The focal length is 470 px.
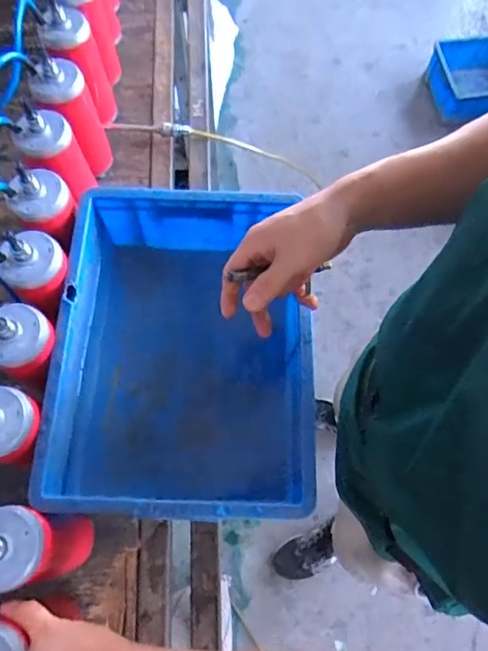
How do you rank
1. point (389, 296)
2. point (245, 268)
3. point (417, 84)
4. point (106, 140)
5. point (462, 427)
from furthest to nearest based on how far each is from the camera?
point (417, 84) → point (389, 296) → point (106, 140) → point (245, 268) → point (462, 427)

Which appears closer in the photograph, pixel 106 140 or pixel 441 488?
pixel 441 488

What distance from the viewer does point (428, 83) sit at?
1.896 metres

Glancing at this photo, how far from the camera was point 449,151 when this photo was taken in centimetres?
44.3

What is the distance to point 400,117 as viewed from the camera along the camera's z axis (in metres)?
1.844

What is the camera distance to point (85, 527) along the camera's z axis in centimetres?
56.2

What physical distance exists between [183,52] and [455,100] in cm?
110.2

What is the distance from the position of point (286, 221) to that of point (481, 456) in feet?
0.894

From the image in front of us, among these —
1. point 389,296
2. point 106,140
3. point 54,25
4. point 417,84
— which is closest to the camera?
point 54,25

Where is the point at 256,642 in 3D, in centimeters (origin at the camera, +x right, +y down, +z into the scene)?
(3.2, 84.1, 122.8)

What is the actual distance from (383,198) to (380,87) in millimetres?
1732

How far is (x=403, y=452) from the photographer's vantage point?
14.27 inches

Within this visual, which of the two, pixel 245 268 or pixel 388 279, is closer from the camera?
pixel 245 268

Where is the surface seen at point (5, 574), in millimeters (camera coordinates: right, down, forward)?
(-221, 231, 431)

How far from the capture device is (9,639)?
0.419 meters

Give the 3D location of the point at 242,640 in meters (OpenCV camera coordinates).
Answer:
(-0.005, 0.836, 1.229)

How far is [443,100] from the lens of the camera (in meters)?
1.826

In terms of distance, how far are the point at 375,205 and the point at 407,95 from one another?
5.621 ft

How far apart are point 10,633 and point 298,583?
3.350 feet

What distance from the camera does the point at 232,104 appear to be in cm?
187.7

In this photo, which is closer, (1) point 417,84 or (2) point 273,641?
(2) point 273,641

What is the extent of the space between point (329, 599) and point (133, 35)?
1.419 meters

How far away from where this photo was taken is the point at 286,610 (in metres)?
1.259
